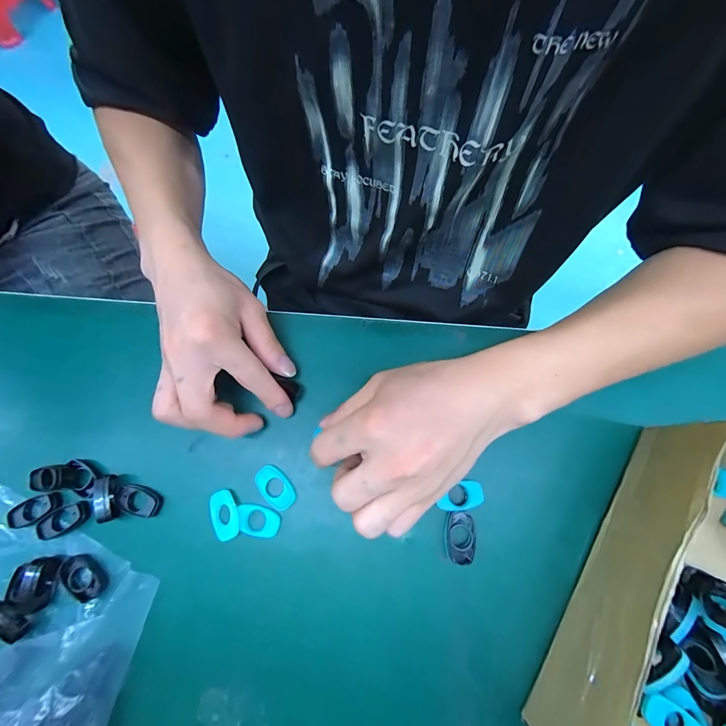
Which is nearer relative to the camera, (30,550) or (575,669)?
(575,669)

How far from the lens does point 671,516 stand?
17.7 cm

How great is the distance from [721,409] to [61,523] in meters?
1.648

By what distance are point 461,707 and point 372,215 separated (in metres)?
0.347

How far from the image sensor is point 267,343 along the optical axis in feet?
0.769

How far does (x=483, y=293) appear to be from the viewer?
302mm

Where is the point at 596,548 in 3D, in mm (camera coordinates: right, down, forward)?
(154, 122, 212)

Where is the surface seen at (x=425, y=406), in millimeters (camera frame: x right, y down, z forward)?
(34, 24, 176)

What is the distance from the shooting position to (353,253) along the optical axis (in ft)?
1.008

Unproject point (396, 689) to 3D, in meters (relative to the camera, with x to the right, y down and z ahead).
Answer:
(0.021, 0.207, 0.204)

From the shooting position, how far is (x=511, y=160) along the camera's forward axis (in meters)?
0.212

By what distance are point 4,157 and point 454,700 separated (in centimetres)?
73.2

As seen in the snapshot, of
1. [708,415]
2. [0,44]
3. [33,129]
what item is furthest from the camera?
[0,44]

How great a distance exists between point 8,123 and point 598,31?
64.4 cm

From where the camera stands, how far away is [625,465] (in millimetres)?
231

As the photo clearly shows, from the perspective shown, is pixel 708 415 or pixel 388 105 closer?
pixel 388 105

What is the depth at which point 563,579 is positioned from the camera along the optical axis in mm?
213

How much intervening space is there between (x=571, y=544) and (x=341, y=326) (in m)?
0.228

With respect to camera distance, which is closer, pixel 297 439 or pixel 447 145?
pixel 447 145

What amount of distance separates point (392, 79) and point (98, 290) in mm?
464

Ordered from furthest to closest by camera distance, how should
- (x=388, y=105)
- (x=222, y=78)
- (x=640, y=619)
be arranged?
1. (x=222, y=78)
2. (x=388, y=105)
3. (x=640, y=619)

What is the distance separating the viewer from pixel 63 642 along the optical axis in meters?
0.207

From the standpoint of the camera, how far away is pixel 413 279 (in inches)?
12.47
